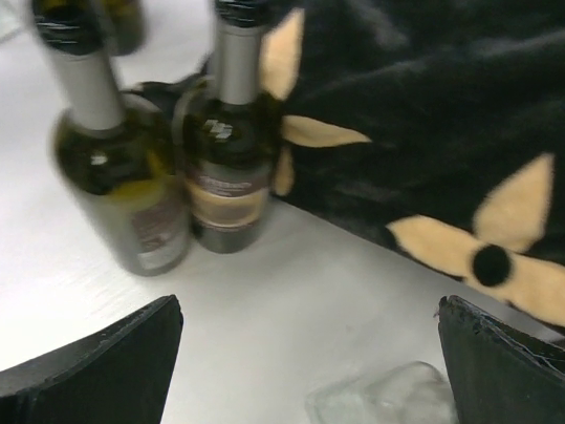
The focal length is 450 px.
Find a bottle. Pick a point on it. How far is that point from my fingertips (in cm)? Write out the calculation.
Where the fingertips would meet: pixel (308, 304), depth ≈ 15.0 cm
Bottle: pixel (113, 146), depth ≈ 25.6 cm
Forward = object depth - fingertip depth = 25.6 - 15.0 = 10.6 cm
Right of the fingertips ≈ -11.1 cm
Down from the fingertips ≈ -7.7 cm
Straight-line distance = sqrt(forward^2 + right^2 + down^2) = sqrt(10.6^2 + (-11.1)^2 + (-7.7)^2) = 17.2 cm
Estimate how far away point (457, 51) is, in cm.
26.8
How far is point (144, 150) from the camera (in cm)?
26.9
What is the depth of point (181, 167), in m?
0.316
